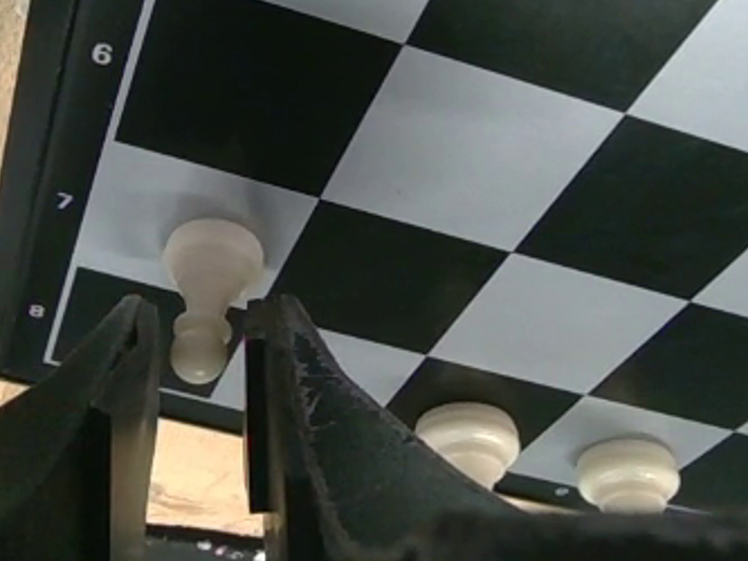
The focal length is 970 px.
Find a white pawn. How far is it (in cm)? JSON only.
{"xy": [214, 254], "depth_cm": 14.7}
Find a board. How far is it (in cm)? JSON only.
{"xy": [659, 52], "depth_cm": 12.0}
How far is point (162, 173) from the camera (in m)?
0.14
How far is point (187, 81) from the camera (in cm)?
13.0
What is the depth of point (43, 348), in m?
0.18
